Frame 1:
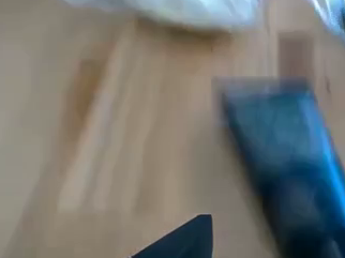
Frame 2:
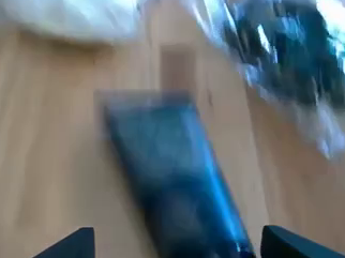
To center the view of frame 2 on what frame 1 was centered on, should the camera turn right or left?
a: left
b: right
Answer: a
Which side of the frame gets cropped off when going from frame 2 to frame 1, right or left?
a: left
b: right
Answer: b
